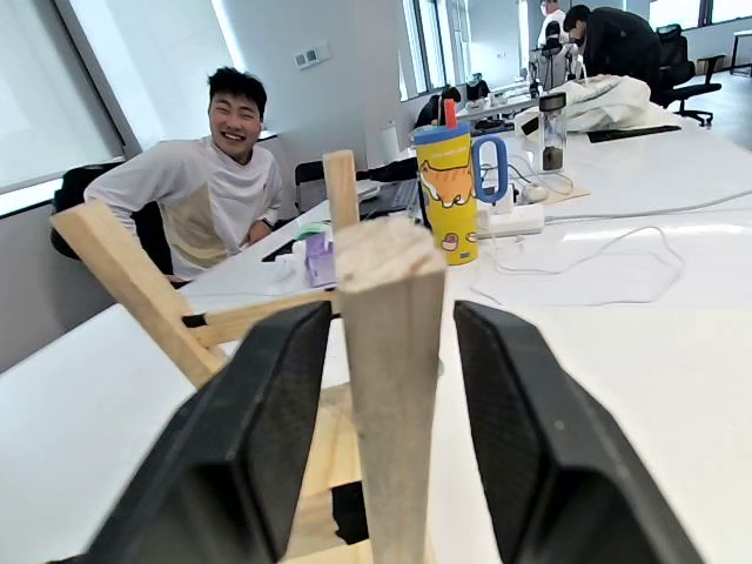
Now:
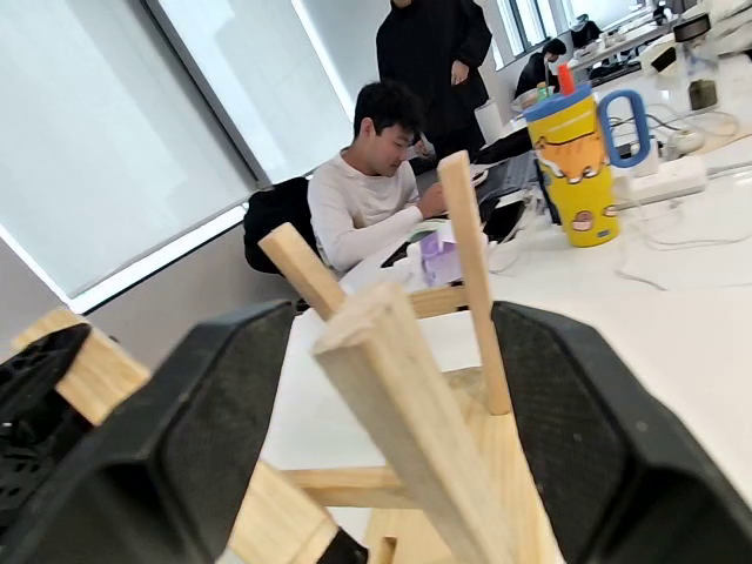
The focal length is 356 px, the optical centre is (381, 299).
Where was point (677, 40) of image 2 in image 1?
[540, 109]
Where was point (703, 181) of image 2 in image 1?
[541, 225]
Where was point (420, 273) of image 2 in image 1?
[302, 270]
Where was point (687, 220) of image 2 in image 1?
[526, 253]
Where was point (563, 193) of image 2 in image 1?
[437, 214]
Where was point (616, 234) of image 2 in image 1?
[474, 257]
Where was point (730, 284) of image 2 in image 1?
[548, 305]
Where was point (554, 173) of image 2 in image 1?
[432, 195]
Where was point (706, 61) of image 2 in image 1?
[559, 134]
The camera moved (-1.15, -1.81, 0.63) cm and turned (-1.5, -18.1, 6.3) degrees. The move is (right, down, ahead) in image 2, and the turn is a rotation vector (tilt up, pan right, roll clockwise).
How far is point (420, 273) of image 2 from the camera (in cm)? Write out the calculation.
Match in image 1: (302, 270)
Lens distortion: small
With the camera's turn undone = (302, 270) rotated by (1.5, 18.1, -6.3) degrees = (412, 264)
Shift in y = 264 − 273 = -9 px, too small to triangulate
Depth ≈ 74.5 cm
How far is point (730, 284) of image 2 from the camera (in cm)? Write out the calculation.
Match in image 1: (548, 305)
Lens distortion: small
With the camera's turn undone = (548, 305) rotated by (1.5, 18.1, -6.3) degrees = (715, 266)
Shift in y = 266 − 284 = -18 px
Pixels from centre = 266 − 299 = -33 px
Depth = (focal length × move down − pixels from centre × move ahead) ÷ shift = (356 × (-1.81) − (-33) × 0.63) ÷ (-18) = (-644.36 − (-20.79)) ÷ (-18) = -623.57 ÷ (-18) = 34.6 cm
